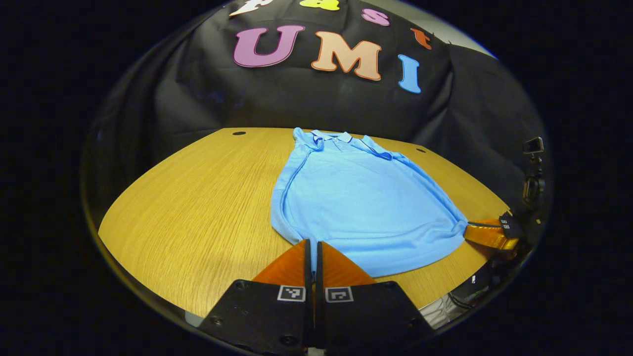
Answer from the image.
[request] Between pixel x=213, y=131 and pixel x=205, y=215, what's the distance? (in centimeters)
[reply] 64.0cm.
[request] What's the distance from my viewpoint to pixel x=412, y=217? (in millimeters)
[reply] 199mm.
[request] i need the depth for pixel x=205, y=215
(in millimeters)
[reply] 163mm.
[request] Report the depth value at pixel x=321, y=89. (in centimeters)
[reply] 56.9cm.
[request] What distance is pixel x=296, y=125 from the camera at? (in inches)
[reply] 26.2in.
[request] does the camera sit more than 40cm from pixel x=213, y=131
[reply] Yes.
